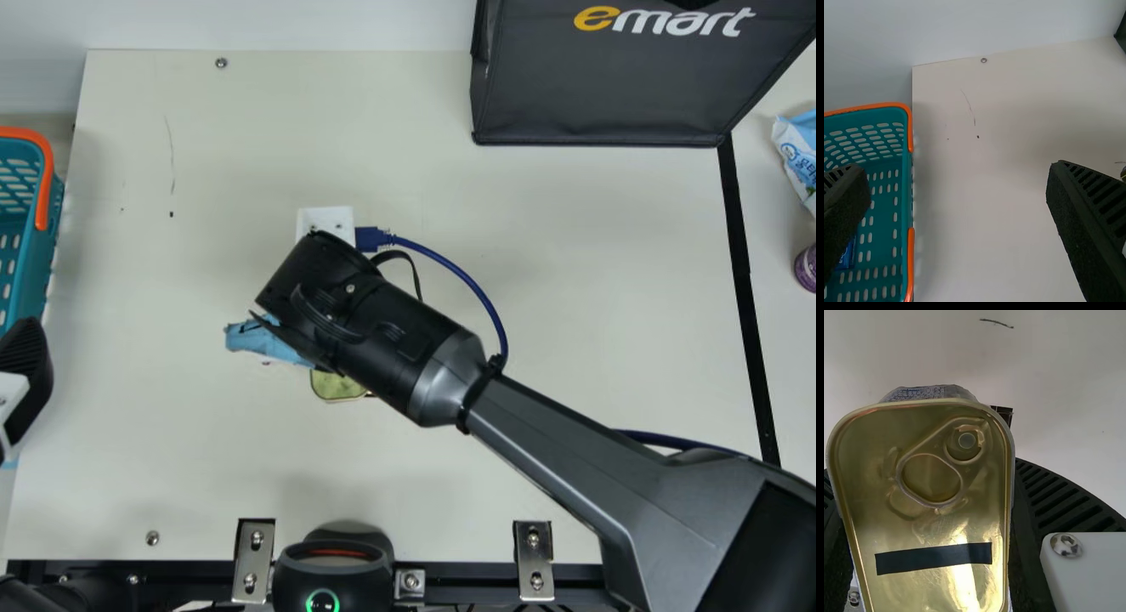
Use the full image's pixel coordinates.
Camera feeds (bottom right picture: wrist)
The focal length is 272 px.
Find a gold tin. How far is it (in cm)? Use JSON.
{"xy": [932, 522], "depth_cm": 8.6}
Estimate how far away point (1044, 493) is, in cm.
8.8
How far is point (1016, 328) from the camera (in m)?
0.18
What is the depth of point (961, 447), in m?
0.08
